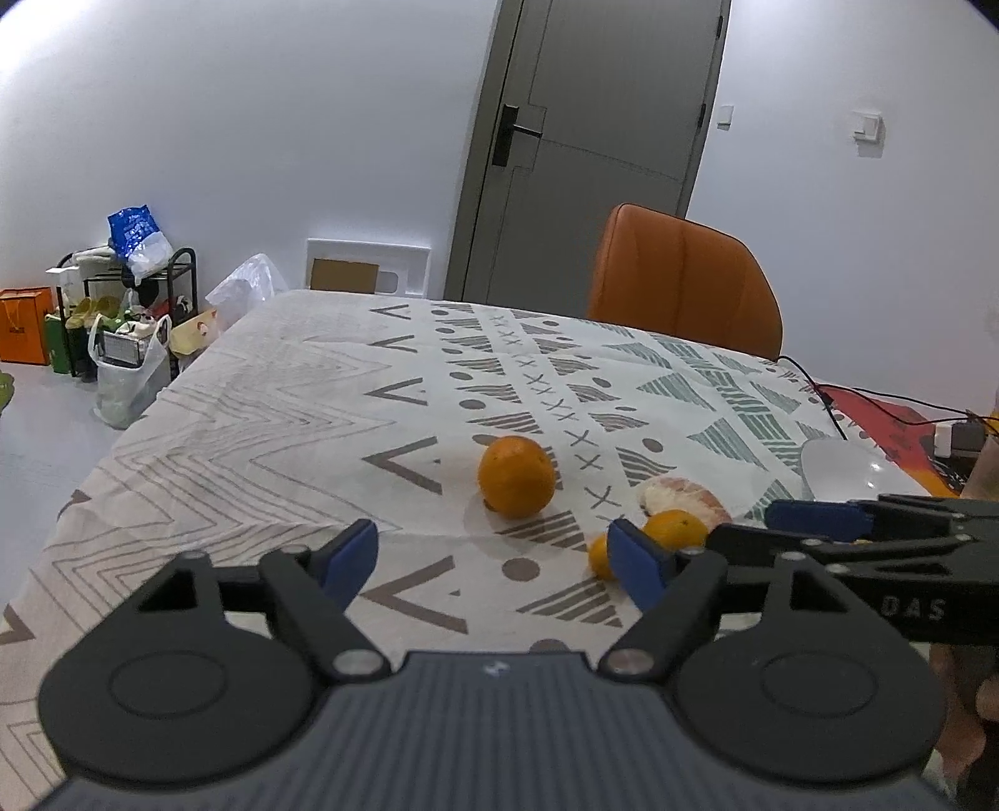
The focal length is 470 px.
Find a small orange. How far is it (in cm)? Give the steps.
Position in the image: (515, 468)
Endpoints: (500, 437), (531, 515)
Size in the image = sqrt((531 - 500)^2 + (515 - 437)^2) = 84 px
True size: about 4.3 cm
Depth = focal length * true size / size in the image = 470 * 4.3 / 84 = 24.1 cm
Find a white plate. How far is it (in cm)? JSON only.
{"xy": [841, 471], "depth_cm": 31.0}
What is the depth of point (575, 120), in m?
1.413
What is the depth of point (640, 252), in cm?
75.0
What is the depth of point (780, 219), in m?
1.135
